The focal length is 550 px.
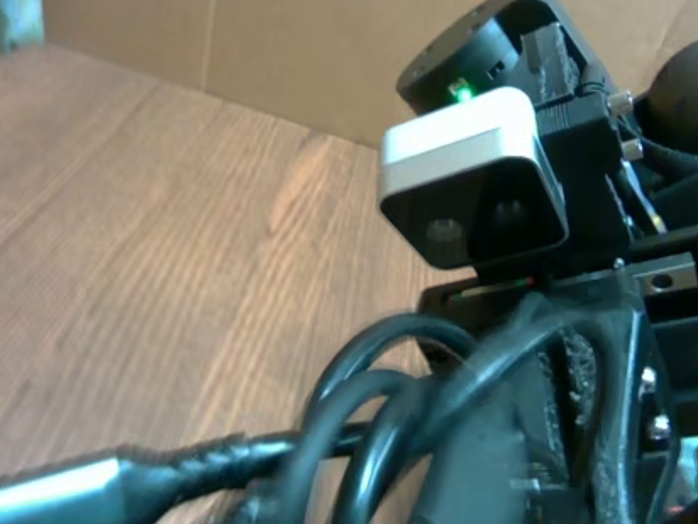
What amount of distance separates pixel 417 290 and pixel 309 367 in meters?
0.171

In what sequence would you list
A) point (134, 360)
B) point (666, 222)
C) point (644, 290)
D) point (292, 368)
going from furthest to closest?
point (292, 368), point (134, 360), point (666, 222), point (644, 290)

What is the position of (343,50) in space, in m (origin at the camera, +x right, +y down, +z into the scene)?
(-0.005, -0.278, 0.737)

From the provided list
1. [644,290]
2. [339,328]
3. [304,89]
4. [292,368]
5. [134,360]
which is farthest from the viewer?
[304,89]

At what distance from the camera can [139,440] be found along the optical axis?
406 millimetres

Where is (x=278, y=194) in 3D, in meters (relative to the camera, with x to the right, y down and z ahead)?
(-0.081, -0.080, 0.673)

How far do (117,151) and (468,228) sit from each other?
594mm

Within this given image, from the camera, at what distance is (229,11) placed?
0.728 metres

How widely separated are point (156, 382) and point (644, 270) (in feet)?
1.261

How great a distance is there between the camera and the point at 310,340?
515 millimetres

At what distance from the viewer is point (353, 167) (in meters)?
0.764

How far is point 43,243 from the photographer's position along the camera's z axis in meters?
0.522

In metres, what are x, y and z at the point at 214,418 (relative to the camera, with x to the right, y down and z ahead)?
(-0.102, 0.120, 0.433)

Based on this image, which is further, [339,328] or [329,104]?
[329,104]

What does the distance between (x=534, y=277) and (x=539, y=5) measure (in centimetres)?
9.4

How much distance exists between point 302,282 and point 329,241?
0.078 meters

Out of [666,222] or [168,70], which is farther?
[168,70]

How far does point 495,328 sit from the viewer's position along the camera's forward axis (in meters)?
0.168

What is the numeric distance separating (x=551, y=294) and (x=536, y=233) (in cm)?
2.7

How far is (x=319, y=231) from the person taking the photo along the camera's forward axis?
2.101 feet

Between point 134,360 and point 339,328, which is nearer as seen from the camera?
point 134,360

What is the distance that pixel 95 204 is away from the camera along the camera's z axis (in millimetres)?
577

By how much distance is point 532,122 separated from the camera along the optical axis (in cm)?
12.5
